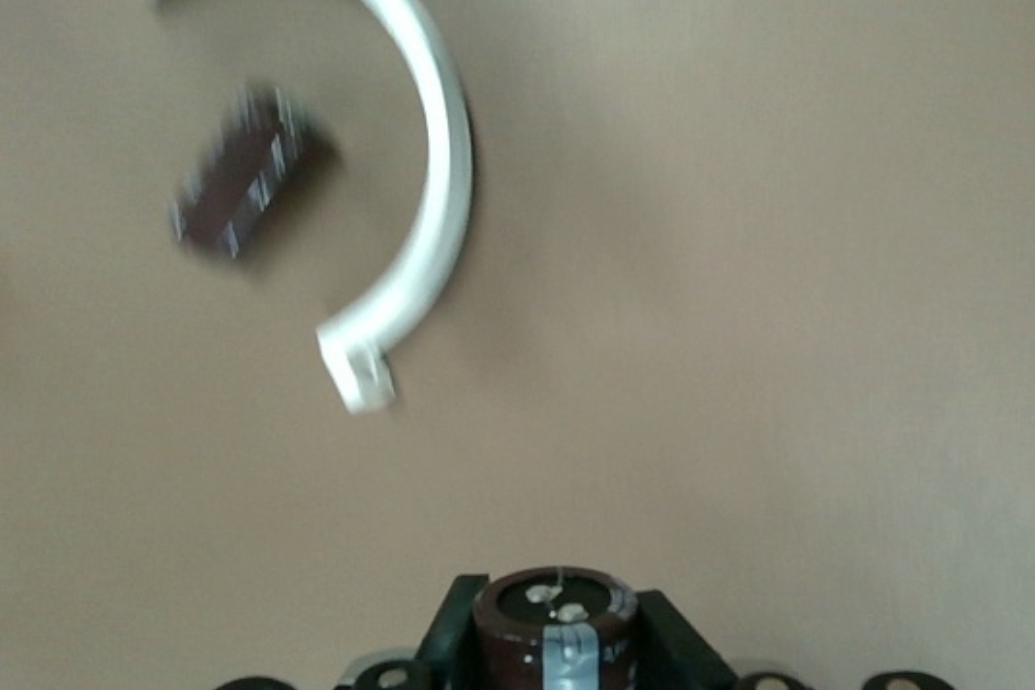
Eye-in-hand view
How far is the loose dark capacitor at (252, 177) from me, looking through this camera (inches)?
Around 10.5 inches
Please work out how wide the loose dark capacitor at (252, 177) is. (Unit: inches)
Around 1.1 inches
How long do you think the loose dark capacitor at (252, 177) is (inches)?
Around 2.5 inches
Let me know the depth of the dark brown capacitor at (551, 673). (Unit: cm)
Around 12.6 centimetres
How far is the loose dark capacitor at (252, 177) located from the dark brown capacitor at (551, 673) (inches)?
Around 8.6 inches
